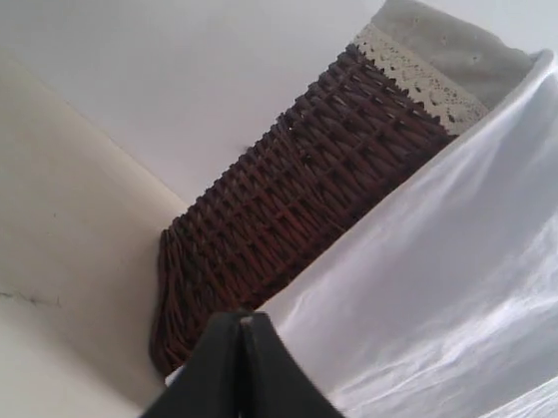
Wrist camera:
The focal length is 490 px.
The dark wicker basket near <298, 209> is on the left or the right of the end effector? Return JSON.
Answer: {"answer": "right"}
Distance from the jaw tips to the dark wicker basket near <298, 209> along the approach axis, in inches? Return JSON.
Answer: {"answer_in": 10.5}
